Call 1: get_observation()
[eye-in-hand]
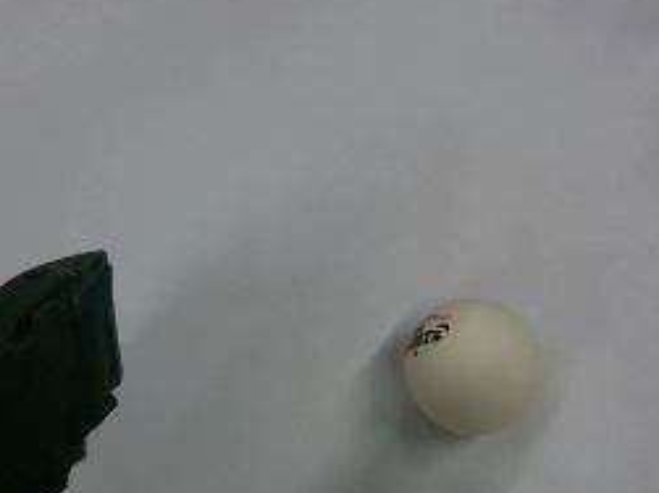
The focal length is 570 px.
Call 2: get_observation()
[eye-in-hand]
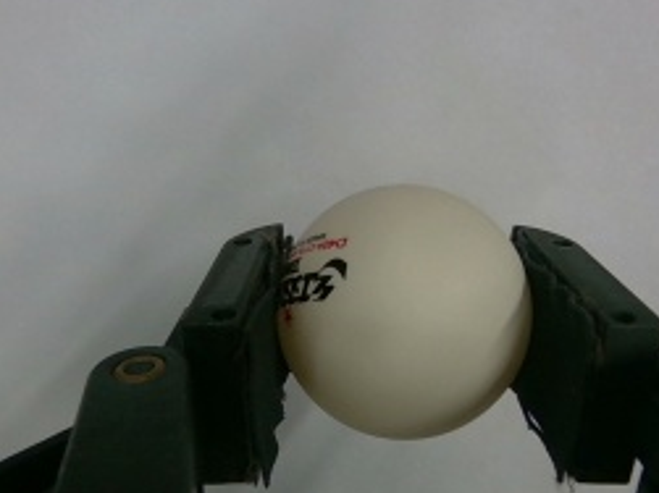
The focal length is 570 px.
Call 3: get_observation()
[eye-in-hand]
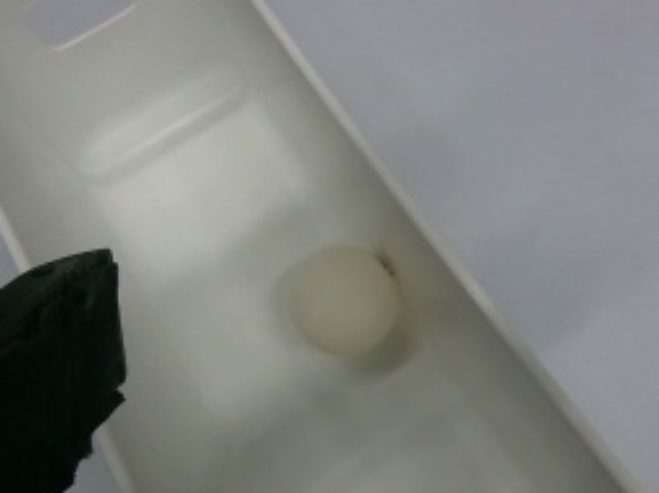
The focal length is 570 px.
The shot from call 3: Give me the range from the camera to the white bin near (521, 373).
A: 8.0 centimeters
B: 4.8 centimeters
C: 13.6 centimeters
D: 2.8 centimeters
C
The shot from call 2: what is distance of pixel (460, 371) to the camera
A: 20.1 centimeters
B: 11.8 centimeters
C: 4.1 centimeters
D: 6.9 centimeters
D
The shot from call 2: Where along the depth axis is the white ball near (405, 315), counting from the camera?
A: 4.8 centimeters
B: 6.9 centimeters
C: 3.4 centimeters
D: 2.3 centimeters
B
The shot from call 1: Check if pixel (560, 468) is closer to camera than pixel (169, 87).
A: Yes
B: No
A
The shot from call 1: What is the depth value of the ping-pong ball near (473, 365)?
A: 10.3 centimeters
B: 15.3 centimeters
B
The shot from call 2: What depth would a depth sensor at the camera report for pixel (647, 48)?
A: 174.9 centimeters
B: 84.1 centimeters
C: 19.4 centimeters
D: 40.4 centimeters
C
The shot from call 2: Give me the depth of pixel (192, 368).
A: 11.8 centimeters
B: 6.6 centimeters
B
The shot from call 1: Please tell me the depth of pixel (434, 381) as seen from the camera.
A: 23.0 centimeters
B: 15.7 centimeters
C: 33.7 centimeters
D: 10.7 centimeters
B
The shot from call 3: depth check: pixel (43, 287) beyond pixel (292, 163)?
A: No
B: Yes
A
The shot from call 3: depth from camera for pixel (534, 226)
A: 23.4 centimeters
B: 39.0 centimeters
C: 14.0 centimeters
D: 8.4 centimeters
A
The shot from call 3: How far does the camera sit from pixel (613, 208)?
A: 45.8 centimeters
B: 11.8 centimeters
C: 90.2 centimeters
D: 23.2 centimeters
D
